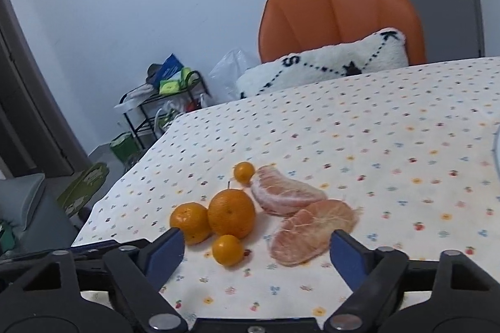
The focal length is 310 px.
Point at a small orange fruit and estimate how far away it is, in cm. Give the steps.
Pixel: (189, 217)
Edge pixels: (185, 203), (193, 244)
Apparent size = √((193 - 185)² + (244 - 203)²) = 42 px
Physical size ≈ 3.8 cm
Distance from the camera = focal length · physical size / apparent size = 310 · 3.8 / 42 = 28.0 cm
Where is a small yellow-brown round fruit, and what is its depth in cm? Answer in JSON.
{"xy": [244, 171], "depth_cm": 32.4}
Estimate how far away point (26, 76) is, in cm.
212.0
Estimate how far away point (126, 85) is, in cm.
223.5
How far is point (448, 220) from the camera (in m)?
0.201
